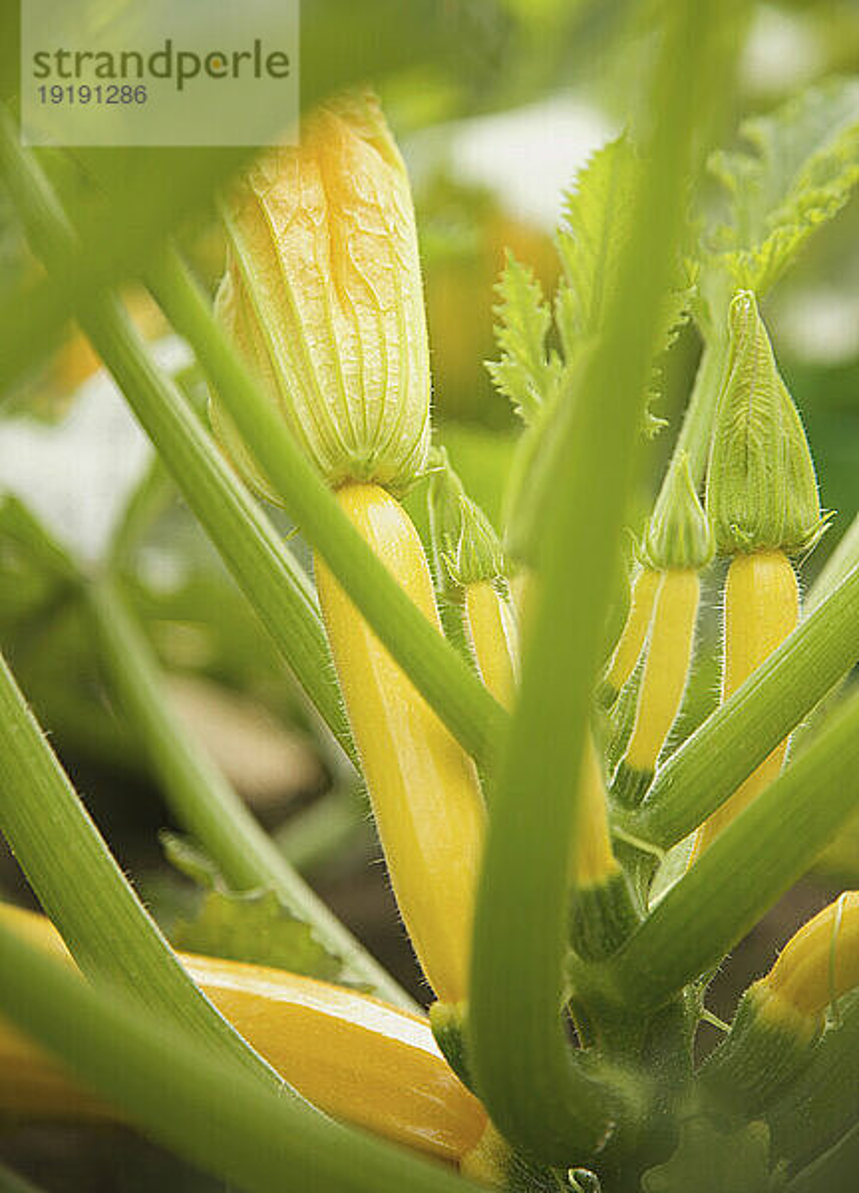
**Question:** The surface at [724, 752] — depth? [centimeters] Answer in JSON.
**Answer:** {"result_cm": 50.2}

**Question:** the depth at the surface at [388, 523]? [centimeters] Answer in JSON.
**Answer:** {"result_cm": 51.3}

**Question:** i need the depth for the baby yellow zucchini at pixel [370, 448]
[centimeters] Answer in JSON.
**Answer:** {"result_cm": 51.5}

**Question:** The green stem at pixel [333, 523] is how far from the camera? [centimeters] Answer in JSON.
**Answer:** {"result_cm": 46.1}

